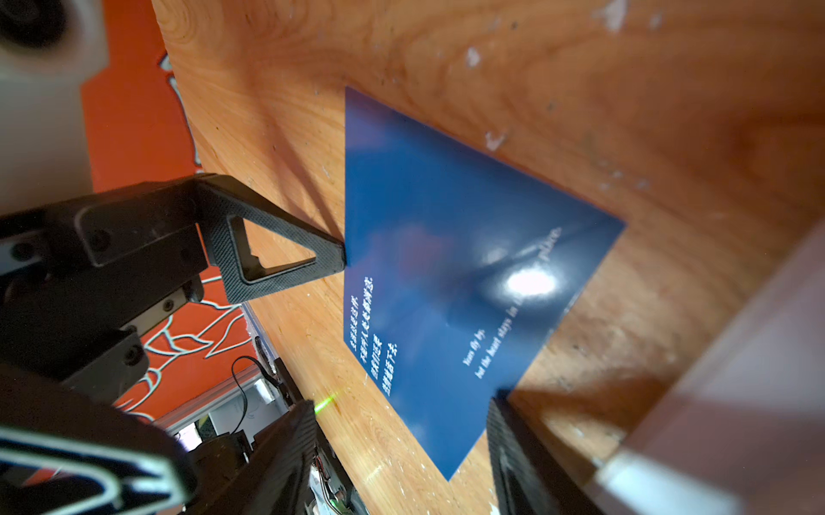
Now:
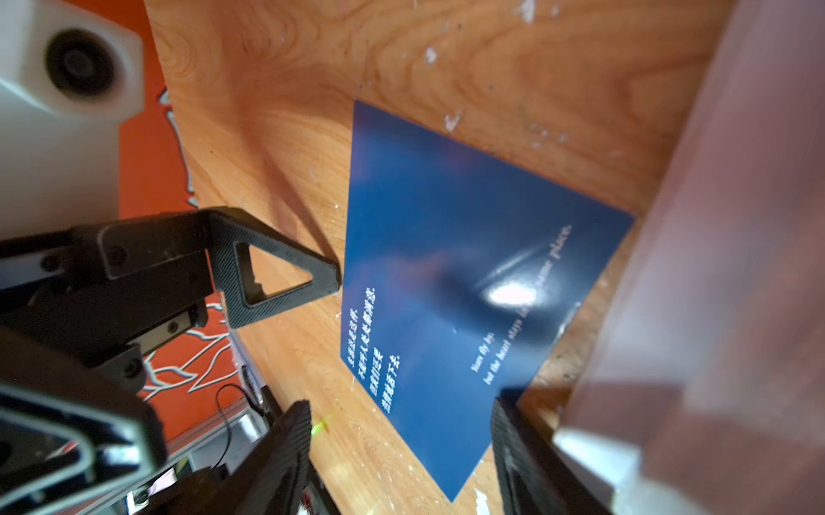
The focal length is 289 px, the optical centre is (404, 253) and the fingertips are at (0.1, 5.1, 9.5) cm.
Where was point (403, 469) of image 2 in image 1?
[414, 465]
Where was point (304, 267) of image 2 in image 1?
[306, 245]
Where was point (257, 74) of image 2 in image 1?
[262, 51]
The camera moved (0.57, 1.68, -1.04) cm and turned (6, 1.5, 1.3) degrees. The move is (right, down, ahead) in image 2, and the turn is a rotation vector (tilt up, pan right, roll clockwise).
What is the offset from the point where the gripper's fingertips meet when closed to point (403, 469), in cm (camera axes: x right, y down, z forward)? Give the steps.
In image 1: (414, 465)
Lens distortion: small
Without the rotation = (414, 465) rotated by (-6, -1.5, -1.3) degrees = (413, 515)
Disparity in y = 515 - 469 = 46 px
Pixels from centre = 515 - 253 = 262 px
Depth = (focal length × move down - pixels from centre × move ahead) / disparity = (289 × 1.68 - 262 × (-1.04)) / 46 = (485.52 - (-272.48)) / 46 = 758 / 46 = 16.5 cm
Right of the camera ≈ -0.1 cm
Down from the camera ≈ 11.6 cm
From the fingertips = (right, down, depth) - fingertips = (-0.1, 11.6, 16.5) - (0.1, 5.1, 9.5) = (-0.2, 6.5, 7.0) cm
Between the fingers? no
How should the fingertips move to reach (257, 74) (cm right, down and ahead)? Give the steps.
In image 1: (262, 51)
Lens distortion: small
Without the rotation = (262, 51) rotated by (-6, -1.5, -1.3) degrees = (258, 94)
Disparity in y = 94 - 74 = 20 px
Pixels from centre = 94 - 253 = -159 px
Depth = (focal length × move down - pixels from centre × move ahead) / disparity = (289 × 1.68 - (-159) × (-1.04)) / 20 = (485.52 - 165.36) / 20 = 320.16 / 20 = 16.0 cm
Right of the camera ≈ -8.1 cm
Down from the camera ≈ -9.2 cm
From the fingertips = (right, down, depth) - fingertips = (-8.1, -9.2, 16.0) - (0.1, 5.1, 9.5) = (-8.2, -14.3, 6.5) cm
Between the fingers? no
